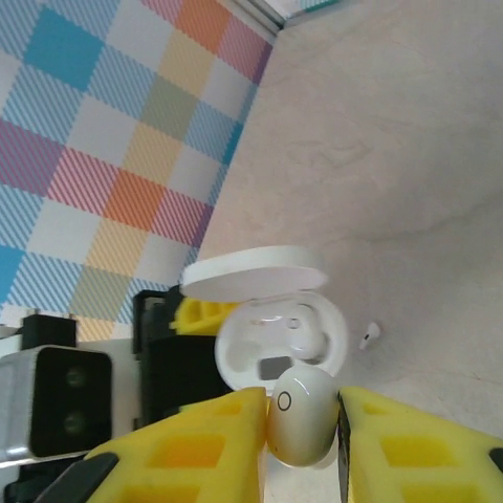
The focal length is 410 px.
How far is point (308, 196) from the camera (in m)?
0.577
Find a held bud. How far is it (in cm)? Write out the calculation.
Location: (301, 412)
Opposite edges: (296, 467), (309, 366)
Apparent span = √((309 - 296)² + (467 - 366)²) = 102 px
Physical span ≈ 2.1 cm
Depth = focal length × physical span / apparent span = 410 × 2.1 / 102 = 8.4 cm
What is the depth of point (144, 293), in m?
0.234
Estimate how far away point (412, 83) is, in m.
0.499
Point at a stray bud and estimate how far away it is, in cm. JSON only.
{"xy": [371, 335], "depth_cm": 42.8}
